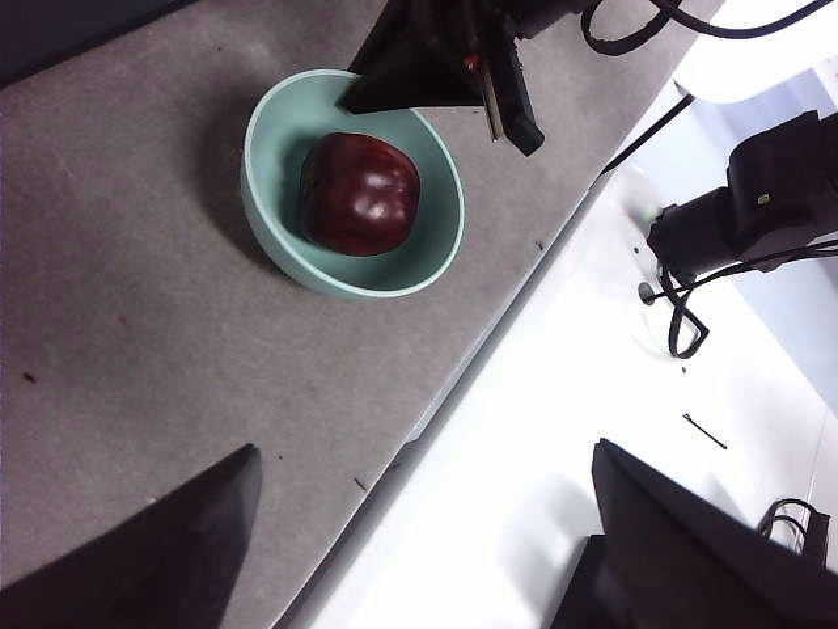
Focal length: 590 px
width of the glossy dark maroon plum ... 60 mm
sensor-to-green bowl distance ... 312 mm
